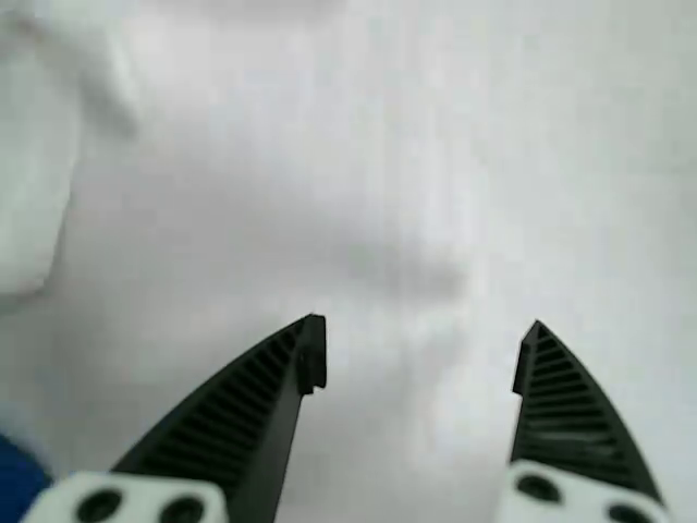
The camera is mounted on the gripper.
> Determine the distance from the surface at 83,413 to the surface at 170,94. Answer in cm.
Between the surface at 83,413 and the surface at 170,94, the distance is 10.8 cm.
> Estimate the real-world distance between the surface at 443,186 and the surface at 683,484. Answer in cm.
Between the surface at 443,186 and the surface at 683,484, the distance is 12.6 cm.
> The surface at 200,495 closer than 10 cm to the lens?
yes
> How far is the surface at 265,439 away from the surface at 200,495 in cm?
The direct distance between the surface at 265,439 and the surface at 200,495 works out to 1.8 cm.
